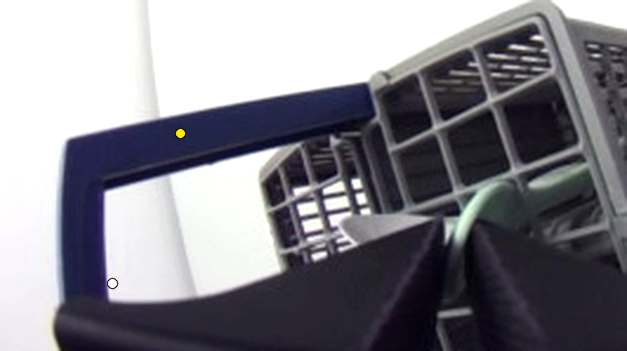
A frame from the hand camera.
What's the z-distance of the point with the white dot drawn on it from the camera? 26.2 inches.
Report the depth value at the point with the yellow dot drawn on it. 4.9 inches.
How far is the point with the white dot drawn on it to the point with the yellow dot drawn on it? 24.0 inches.
